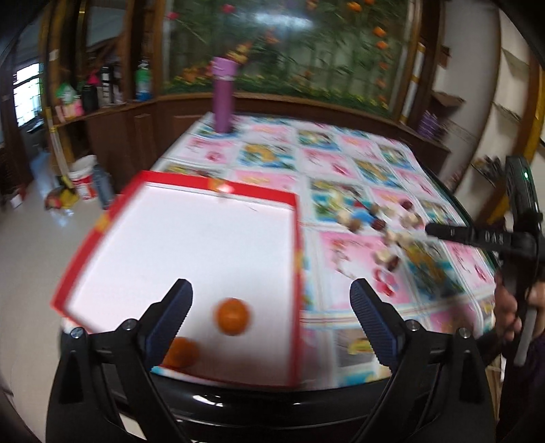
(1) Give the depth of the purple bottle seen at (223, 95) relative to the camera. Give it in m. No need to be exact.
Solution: 0.47 m
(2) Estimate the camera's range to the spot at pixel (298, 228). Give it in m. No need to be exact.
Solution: 0.26 m
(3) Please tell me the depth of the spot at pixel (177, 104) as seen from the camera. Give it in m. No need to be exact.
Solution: 1.13 m
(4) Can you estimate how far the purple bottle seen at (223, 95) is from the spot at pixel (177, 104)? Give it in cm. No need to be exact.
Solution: 94 cm
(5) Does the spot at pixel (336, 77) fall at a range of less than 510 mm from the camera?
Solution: no
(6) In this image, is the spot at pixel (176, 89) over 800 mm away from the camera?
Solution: yes
